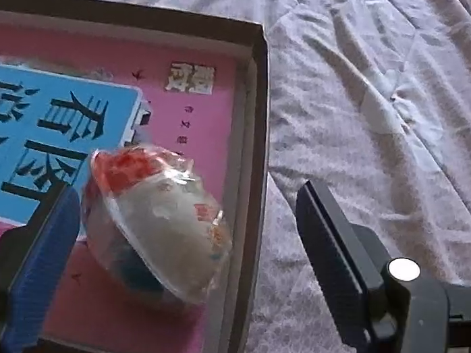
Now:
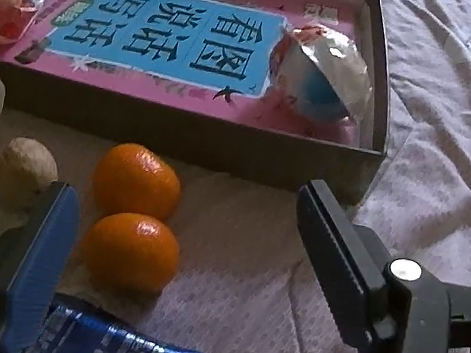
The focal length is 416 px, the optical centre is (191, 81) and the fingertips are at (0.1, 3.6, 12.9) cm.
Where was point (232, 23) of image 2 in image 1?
[68, 109]
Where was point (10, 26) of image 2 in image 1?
out of view
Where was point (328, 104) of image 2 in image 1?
[151, 291]
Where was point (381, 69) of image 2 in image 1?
[261, 174]
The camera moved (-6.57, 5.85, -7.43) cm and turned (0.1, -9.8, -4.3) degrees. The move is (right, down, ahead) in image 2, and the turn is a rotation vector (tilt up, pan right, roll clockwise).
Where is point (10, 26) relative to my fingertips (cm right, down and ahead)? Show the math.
Same point in image 1: out of view, so can't triangulate
Estimated depth ≈ 27.3 cm
Right of the camera ≈ -12.8 cm
Down from the camera ≈ -3.9 cm
From the fingertips = (right, down, depth) - fingertips = (-12.8, -3.9, 27.3) - (0.1, 3.6, 12.9) = (-12.9, -7.5, 14.4) cm
Between the fingers? no
